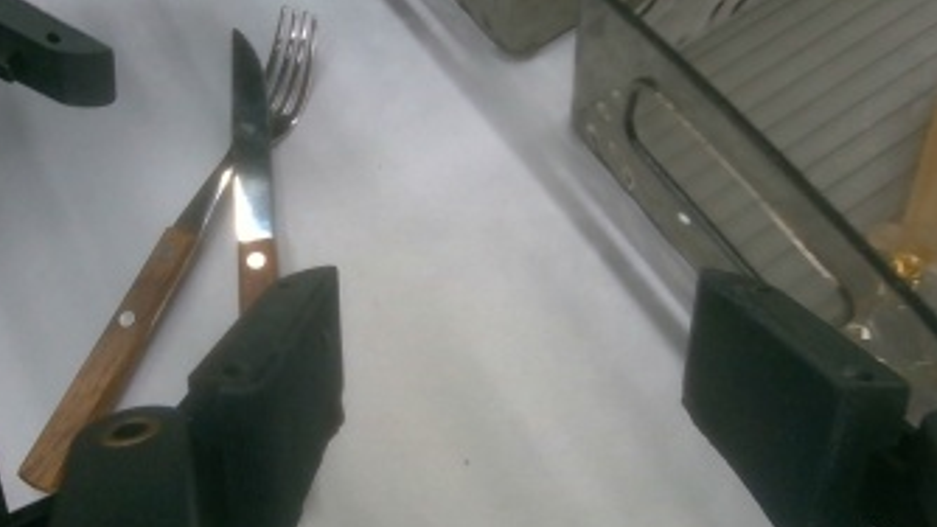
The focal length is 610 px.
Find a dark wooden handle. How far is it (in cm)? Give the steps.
Pixel: (102, 377)
Opposite edges: (37, 486), (190, 234)
Size in the image = sqrt((190 - 37)^2 + (486 - 234)^2) = 295 px
Actual size: about 9.6 cm
Distance from the camera = focal length * actual size / size in the image = 610 * 9.6 / 295 = 19.9 cm
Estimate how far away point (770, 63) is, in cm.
23.7
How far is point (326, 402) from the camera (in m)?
0.088
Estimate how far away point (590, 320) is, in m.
0.210
